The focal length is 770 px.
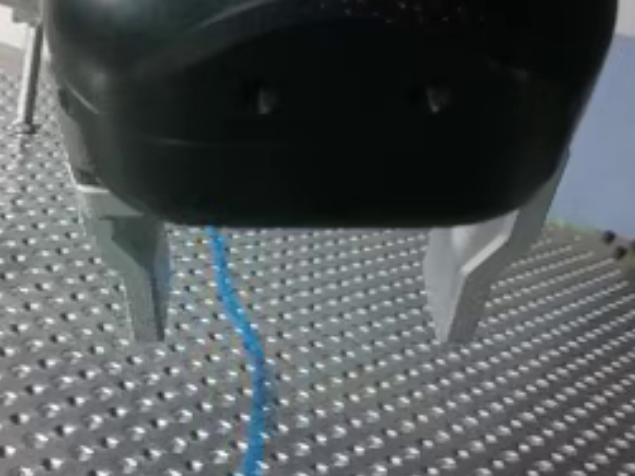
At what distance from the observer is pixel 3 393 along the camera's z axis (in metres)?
0.339

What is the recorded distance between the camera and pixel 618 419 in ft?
1.649

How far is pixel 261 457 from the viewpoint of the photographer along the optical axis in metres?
0.362

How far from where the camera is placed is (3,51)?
0.679 meters

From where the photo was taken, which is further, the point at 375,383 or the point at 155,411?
the point at 375,383

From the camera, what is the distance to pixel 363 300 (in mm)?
520

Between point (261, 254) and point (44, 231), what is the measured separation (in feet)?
0.479

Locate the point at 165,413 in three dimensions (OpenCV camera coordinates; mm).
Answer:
(-73, 85, 364)

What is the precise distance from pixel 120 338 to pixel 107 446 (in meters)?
0.075

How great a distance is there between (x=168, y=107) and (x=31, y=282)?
1.197 feet

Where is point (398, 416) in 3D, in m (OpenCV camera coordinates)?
(0.045, 0.099, 0.426)

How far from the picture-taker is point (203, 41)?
0.075 meters

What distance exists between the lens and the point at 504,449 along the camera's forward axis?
434 mm

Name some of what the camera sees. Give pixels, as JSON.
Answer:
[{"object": "blue cable", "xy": [256, 386]}]

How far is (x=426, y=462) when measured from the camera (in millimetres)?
402

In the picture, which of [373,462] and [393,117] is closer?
[393,117]

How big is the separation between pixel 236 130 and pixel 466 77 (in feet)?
0.080

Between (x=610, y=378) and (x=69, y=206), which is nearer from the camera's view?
(x=69, y=206)
